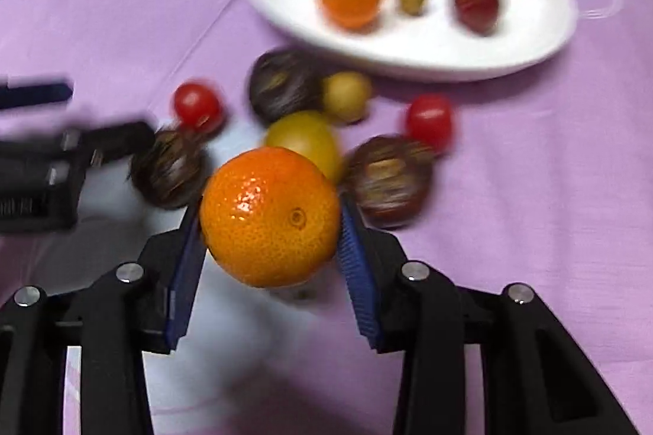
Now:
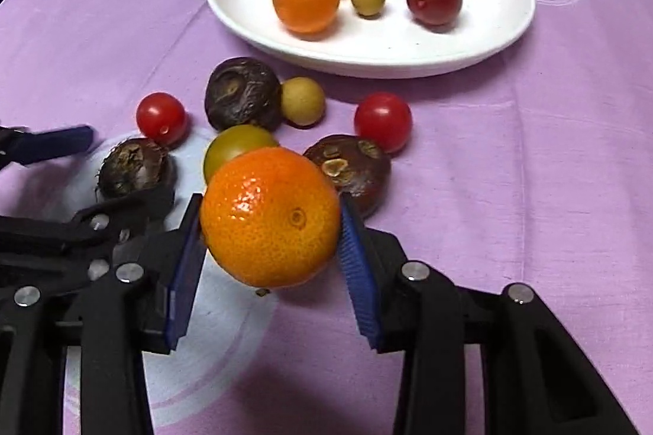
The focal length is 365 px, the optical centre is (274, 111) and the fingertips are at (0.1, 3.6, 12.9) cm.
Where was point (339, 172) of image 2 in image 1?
[393, 173]
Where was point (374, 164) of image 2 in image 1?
[418, 167]
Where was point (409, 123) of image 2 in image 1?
[453, 128]
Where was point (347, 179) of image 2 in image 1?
[402, 182]
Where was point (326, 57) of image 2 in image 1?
[368, 55]
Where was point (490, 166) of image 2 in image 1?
[529, 175]
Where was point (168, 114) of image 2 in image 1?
[204, 105]
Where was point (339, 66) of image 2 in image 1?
[381, 65]
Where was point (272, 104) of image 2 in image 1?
[318, 99]
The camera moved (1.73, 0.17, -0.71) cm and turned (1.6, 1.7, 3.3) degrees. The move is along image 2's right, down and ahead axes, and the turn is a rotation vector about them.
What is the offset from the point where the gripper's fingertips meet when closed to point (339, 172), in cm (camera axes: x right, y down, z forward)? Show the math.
Same point in image 1: (393, 173)
Lens distortion: too large to triangulate
Depth by eye ≈ 15.0 cm
Right of the camera = (x − centre x) × depth ÷ focal length = (339 − 274) × 15.0 ÷ 365 = 2.7 cm
Down from the camera = (y − centre y) × depth ÷ focal length = (172 − 111) × 15.0 ÷ 365 = 2.5 cm
Offset = (right, down, depth) − fingertips = (2.7, 2.5, 15.0) − (0.1, 3.6, 12.9) = (2.6, -1.1, 2.1) cm
Is that point where the fingertips would close? no
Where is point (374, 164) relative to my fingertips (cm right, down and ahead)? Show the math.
Same point in image 1: (418, 167)
Lens distortion: too large to triangulate
Depth by eye ≈ 14.8 cm
Right of the camera ≈ 4.2 cm
Down from the camera ≈ 2.2 cm
Offset = (right, down, depth) − fingertips = (4.2, 2.2, 14.8) − (0.1, 3.6, 12.9) = (4.1, -1.4, 1.9) cm
Is that point where the fingertips would close? no
